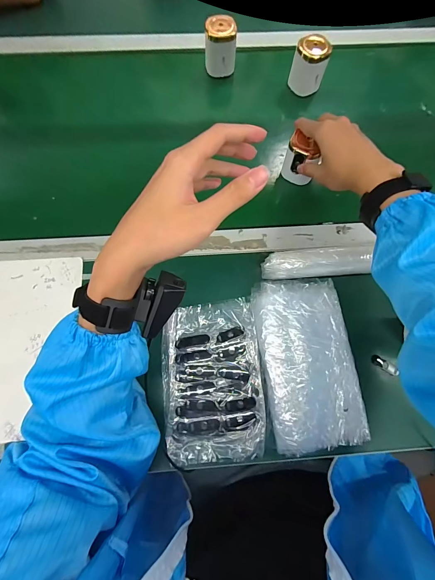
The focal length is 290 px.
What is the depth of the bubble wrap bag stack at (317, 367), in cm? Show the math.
Endpoints: (289, 280), (322, 451)
Physical span: about 23.5 cm
Apparent span = sqrt((322 - 289)^2 + (451 - 280)^2) = 174 px
Depth = focal length * physical span / apparent span = 290 * 23.5 / 174 = 39.2 cm
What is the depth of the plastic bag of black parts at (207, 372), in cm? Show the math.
Endpoints: (201, 304), (219, 462)
Physical span: about 21.6 cm
Apparent span = sqrt((219 - 201)^2 + (462 - 304)^2) = 159 px
Depth = focal length * physical span / apparent span = 290 * 21.6 / 159 = 39.4 cm
